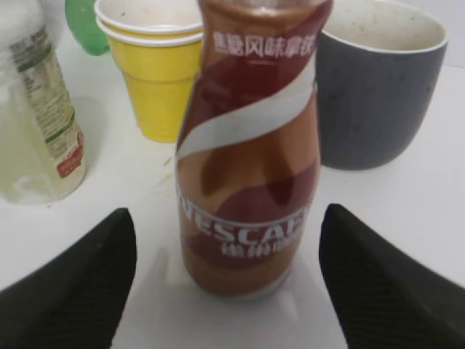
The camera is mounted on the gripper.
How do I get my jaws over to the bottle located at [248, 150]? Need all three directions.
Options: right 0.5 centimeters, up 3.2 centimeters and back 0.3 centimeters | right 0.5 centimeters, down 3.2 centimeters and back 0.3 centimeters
right 0.5 centimeters, up 3.2 centimeters and back 0.3 centimeters
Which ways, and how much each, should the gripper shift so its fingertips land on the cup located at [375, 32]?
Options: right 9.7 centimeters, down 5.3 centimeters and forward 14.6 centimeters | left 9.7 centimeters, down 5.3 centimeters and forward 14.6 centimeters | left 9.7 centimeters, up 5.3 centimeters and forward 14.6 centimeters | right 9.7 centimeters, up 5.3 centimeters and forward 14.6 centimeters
right 9.7 centimeters, up 5.3 centimeters and forward 14.6 centimeters
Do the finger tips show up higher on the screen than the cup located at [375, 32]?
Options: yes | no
no
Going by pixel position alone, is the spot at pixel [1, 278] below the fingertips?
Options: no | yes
yes
